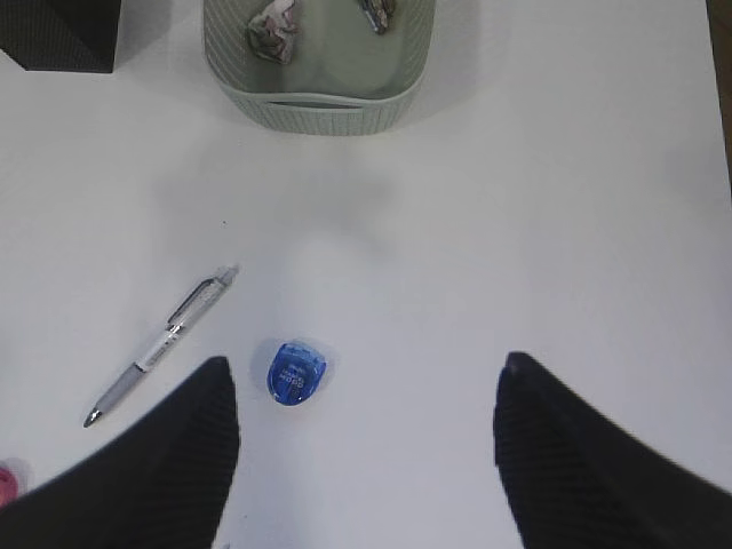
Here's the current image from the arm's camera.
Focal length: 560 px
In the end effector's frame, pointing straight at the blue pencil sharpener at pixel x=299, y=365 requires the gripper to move down.
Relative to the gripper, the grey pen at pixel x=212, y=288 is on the left.
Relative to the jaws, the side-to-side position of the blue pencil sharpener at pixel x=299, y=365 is 41 millimetres left.
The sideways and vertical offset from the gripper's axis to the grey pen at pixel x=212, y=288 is 107 millimetres left and 124 millimetres down.
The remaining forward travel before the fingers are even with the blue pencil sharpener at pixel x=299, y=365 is 232 millimetres.
